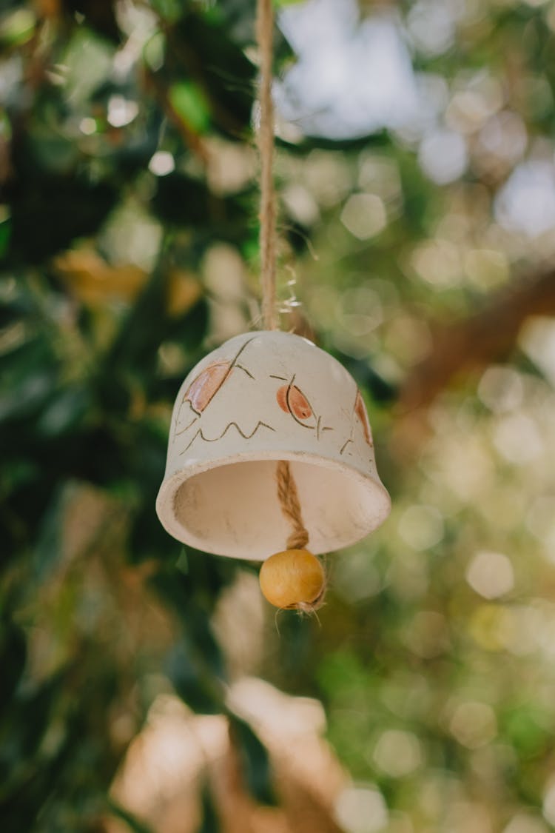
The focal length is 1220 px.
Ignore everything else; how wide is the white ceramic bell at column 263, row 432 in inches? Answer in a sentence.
The span of the white ceramic bell at column 263, row 432 from edge to edge is 2.9 inches.
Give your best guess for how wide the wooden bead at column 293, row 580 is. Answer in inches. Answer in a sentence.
To grasp the wooden bead at column 293, row 580, the gripper must open about 0.8 inches.
